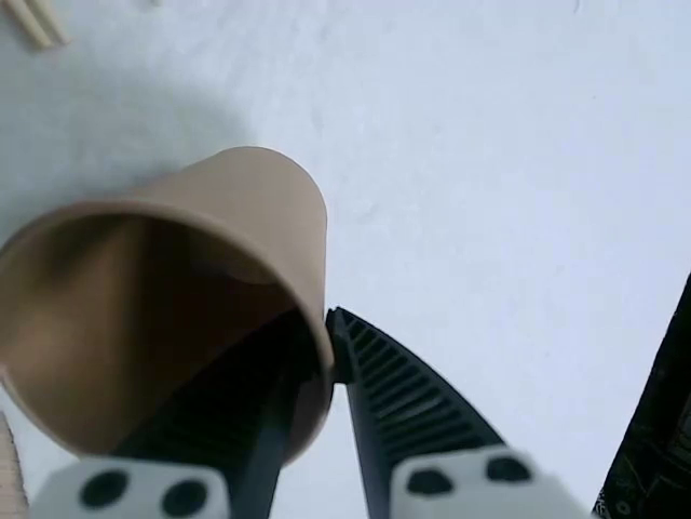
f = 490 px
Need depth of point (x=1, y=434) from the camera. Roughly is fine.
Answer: 7 in
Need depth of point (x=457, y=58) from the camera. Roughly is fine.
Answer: 9 in
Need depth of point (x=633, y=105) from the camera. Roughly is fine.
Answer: 12 in
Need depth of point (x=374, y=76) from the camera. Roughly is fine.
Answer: 8 in
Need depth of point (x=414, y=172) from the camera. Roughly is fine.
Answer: 9 in
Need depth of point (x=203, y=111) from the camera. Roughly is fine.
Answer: 7 in
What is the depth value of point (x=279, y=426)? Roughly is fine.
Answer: 4 in
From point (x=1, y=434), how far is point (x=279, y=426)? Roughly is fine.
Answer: 5 in
